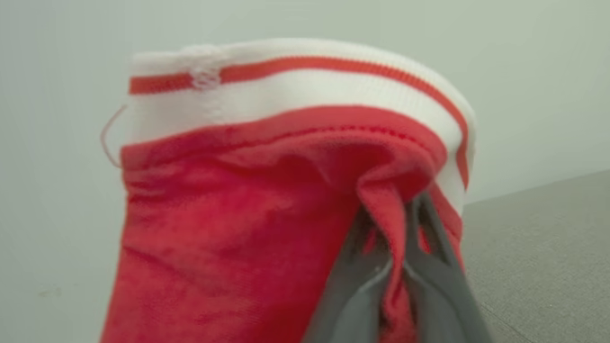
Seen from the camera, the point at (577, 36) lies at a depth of 1.061 m.
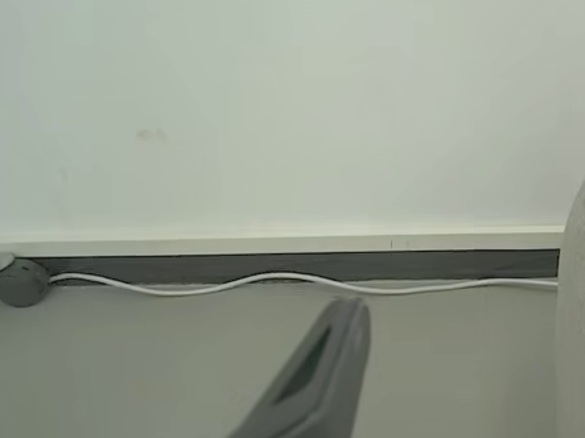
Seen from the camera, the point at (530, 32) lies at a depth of 0.578 m.
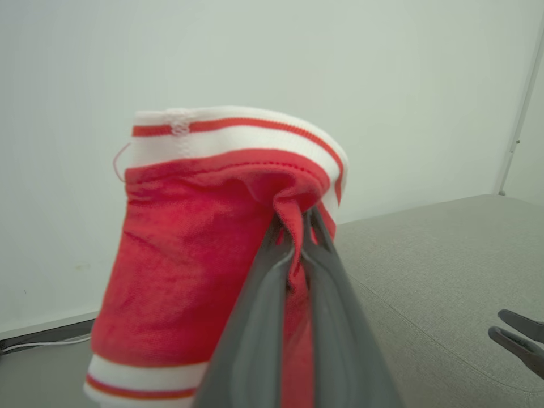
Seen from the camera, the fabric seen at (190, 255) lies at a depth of 0.095 m.
